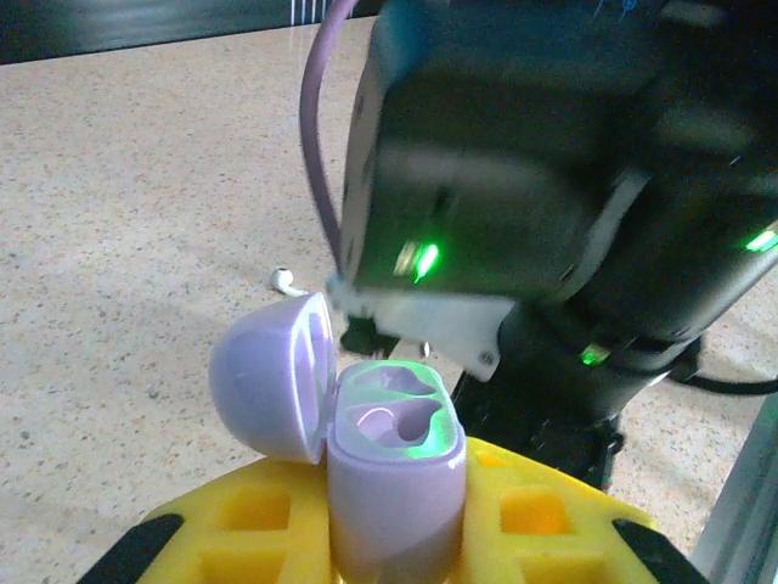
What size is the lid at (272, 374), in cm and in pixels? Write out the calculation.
Real size ≈ 2.2 cm
Edge pixels: (272, 304), (272, 456)
Apparent size = 456 - 304 = 152 px
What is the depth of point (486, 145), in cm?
9.6
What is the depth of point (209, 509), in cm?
6.3
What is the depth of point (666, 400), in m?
0.358
